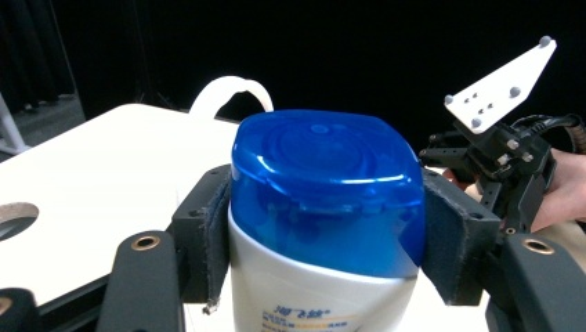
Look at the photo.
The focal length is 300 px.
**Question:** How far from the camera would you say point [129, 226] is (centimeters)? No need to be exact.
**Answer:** 26 centimeters

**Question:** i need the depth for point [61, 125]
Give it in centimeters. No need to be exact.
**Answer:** 161 centimeters

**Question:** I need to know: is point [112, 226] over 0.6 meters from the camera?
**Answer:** No

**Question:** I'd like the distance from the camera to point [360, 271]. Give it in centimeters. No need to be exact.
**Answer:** 7 centimeters

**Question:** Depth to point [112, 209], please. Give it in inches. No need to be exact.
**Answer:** 11 inches

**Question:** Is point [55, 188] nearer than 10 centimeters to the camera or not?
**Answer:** No

